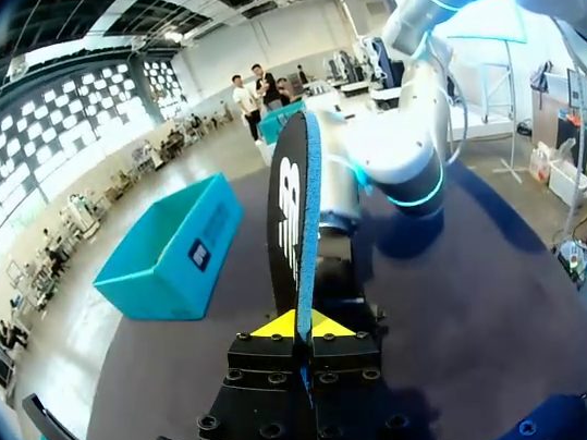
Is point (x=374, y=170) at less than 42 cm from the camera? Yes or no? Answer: yes
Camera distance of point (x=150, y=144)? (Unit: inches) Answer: 267.1 in
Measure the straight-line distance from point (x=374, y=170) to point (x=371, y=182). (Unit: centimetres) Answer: 4.1 cm
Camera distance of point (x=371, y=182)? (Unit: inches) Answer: 11.6 in
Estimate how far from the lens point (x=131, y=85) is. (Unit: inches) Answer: 227.6 in
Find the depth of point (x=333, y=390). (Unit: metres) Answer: 0.060 m
